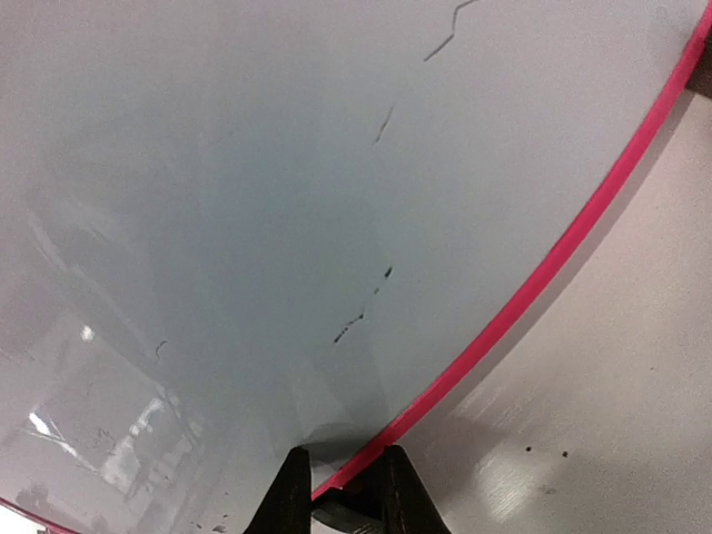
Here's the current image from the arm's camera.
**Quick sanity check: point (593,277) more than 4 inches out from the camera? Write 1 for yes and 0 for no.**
0

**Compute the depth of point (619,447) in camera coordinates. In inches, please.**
Measured from the camera, point (619,447) is 2.7 inches away.

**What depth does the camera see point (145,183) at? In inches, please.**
Along the camera's viewing axis, point (145,183) is 2.5 inches out.

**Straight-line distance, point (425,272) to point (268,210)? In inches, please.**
A string stretched from point (425,272) to point (268,210) would measure 1.2 inches.

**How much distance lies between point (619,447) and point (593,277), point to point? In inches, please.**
The straight-line distance between point (619,447) and point (593,277) is 1.7 inches.

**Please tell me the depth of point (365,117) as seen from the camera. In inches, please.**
Point (365,117) lies at roughly 2.5 inches from the camera.

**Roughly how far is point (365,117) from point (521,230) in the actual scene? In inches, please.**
The direct distance between point (365,117) and point (521,230) works out to 1.5 inches.

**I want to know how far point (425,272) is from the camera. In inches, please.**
From where the picture was taken, point (425,272) is about 2.9 inches away.

